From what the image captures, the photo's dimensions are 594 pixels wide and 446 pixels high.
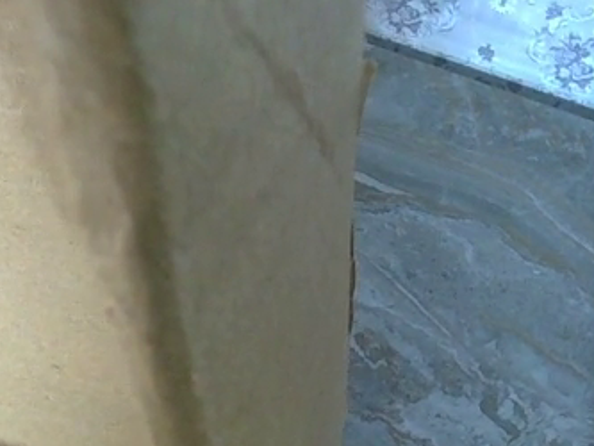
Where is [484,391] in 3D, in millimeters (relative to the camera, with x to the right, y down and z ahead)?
(100, 90, 369)

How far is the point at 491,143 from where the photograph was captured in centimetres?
45.4

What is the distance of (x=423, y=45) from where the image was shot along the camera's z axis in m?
0.489

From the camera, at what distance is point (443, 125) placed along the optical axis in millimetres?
460

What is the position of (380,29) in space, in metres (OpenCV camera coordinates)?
(0.058, -0.133, 0.492)

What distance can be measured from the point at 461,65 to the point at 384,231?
14.6 cm

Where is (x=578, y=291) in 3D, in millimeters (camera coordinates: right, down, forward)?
(161, 40, 401)

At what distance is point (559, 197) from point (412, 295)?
4.64 inches

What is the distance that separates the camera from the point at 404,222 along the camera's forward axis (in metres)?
0.421

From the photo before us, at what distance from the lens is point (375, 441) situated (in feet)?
1.156

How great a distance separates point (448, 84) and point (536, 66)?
0.057m

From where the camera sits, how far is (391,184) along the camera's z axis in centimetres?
43.4

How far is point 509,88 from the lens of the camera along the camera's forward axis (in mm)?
478

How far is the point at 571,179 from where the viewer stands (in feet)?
1.450

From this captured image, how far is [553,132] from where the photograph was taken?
0.461 metres

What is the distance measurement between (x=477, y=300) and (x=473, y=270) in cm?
1.9
